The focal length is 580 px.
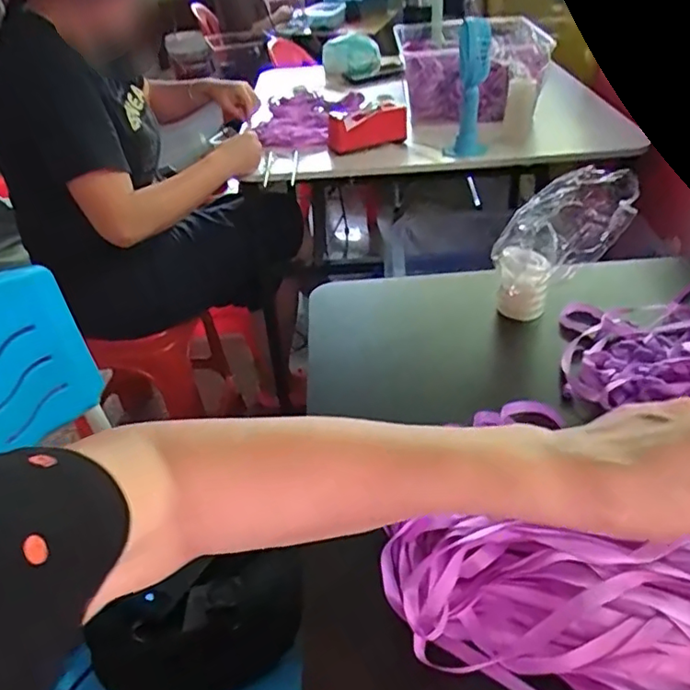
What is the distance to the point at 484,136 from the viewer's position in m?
1.174

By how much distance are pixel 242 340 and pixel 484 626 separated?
5.415 ft

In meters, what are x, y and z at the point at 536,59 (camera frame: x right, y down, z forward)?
(0.375, -0.559, 1.140)

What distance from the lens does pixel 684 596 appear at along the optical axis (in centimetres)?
33.1

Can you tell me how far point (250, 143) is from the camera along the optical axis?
1.091 metres

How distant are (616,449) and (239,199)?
3.896 ft

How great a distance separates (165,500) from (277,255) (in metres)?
1.135

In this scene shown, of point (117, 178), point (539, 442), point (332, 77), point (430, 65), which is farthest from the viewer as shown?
point (332, 77)

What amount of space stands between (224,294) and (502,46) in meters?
0.848

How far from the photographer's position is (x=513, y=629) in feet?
1.123

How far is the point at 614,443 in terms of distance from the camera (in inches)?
11.37

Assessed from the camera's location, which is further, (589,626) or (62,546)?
(589,626)

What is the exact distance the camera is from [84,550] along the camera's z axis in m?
0.239

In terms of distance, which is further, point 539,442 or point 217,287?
point 217,287

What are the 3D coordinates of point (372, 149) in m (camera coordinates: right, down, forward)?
(0.056, -0.404, 1.204)

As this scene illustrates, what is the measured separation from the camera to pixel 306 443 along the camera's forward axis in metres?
0.299

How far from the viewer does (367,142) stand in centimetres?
118.7

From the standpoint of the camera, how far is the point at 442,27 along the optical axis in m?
1.688

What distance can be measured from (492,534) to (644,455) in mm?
109

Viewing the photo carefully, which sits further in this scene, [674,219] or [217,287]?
[217,287]

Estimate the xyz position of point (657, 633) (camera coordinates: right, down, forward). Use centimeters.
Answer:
(16.9, 15.6, 31.6)

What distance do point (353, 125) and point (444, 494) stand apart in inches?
40.79

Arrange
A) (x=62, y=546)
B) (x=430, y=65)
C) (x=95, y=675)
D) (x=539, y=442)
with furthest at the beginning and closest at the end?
1. (x=430, y=65)
2. (x=95, y=675)
3. (x=539, y=442)
4. (x=62, y=546)
